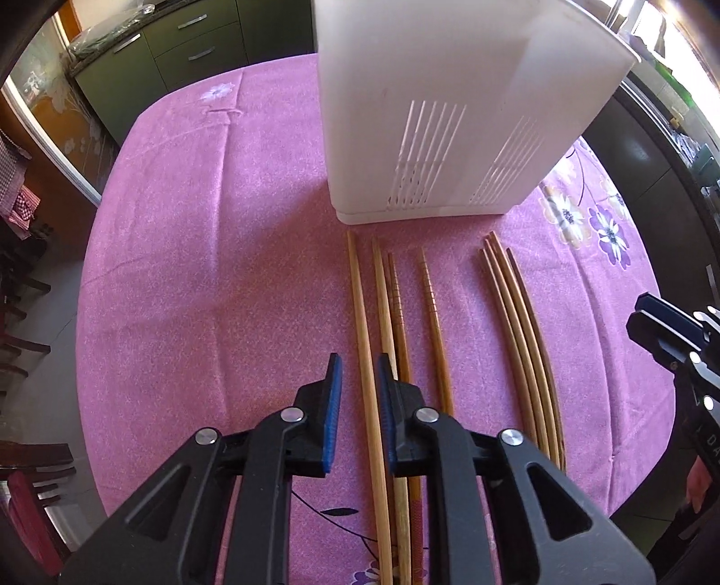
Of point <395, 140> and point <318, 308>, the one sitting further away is point <318, 308>.
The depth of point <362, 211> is 0.153 m.
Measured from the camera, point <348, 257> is 0.166 m away.
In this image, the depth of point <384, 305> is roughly 0.155 m.
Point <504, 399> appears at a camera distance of 0.142 m.
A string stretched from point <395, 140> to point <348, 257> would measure 0.080 m.
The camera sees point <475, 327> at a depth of 0.155 m.
